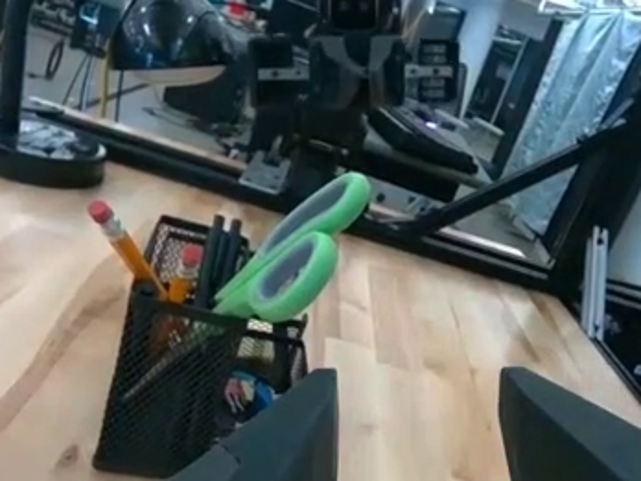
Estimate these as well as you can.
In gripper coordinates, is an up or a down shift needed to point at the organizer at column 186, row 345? down
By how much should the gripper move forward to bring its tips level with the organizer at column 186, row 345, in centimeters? 14.0 cm
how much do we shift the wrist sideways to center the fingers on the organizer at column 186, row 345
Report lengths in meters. left 0.089 m
